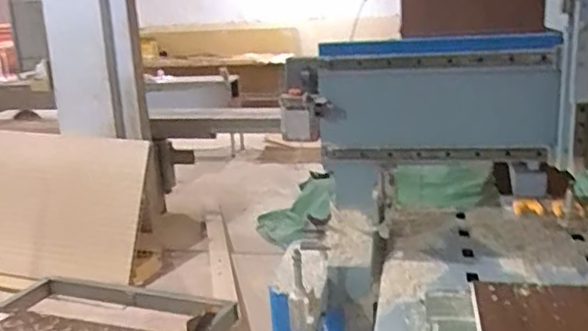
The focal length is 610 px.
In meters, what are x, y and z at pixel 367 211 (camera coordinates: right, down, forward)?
(0.207, 0.128, 1.720)

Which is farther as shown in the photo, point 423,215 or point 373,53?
point 423,215

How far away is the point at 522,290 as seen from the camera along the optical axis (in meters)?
1.384

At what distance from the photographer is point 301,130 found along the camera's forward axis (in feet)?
5.908

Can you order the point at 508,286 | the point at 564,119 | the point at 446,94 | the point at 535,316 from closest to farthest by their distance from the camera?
the point at 535,316
the point at 508,286
the point at 564,119
the point at 446,94

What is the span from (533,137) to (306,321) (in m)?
0.860

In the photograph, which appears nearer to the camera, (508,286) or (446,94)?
(508,286)

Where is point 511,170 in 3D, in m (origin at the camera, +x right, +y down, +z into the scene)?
(0.615, 0.014, 1.738)

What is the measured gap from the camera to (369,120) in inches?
72.36

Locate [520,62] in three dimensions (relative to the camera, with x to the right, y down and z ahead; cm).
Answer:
(60.4, -27.3, 163.6)

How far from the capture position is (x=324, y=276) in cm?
171.0

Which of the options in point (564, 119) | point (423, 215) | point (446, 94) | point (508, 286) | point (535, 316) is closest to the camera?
point (535, 316)

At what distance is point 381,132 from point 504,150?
0.366 metres

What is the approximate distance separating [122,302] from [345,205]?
135.5 centimetres

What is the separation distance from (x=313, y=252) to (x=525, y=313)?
613 millimetres

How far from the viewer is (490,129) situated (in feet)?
5.946

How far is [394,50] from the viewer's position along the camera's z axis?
1.630 meters

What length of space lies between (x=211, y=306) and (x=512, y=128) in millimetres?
1345

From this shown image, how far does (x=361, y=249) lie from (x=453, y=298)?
0.332m

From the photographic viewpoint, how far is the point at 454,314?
1381mm

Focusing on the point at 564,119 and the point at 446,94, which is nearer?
the point at 564,119

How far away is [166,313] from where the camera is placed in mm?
2413

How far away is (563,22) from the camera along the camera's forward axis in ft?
4.983
